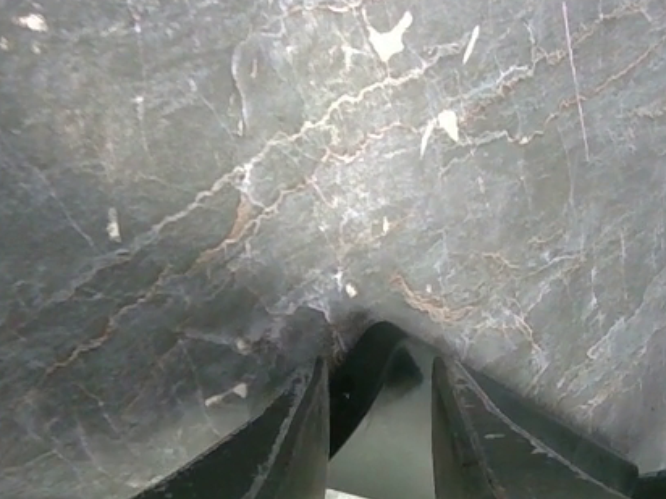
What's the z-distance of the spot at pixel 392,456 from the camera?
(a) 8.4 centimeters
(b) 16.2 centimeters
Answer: b
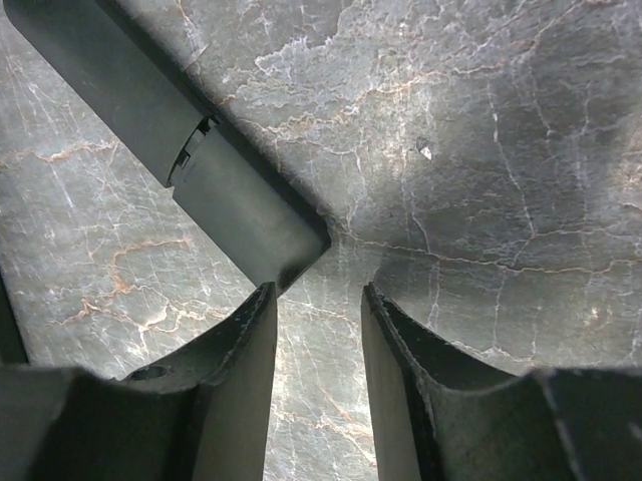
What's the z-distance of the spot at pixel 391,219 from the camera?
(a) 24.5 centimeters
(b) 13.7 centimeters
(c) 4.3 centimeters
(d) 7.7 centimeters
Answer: b
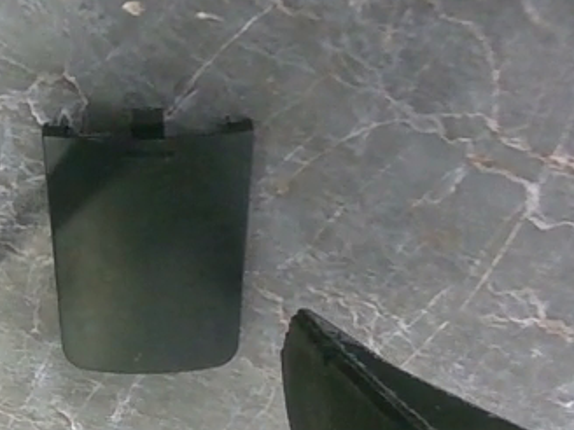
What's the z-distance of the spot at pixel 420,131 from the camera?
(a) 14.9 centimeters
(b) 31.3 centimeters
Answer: a
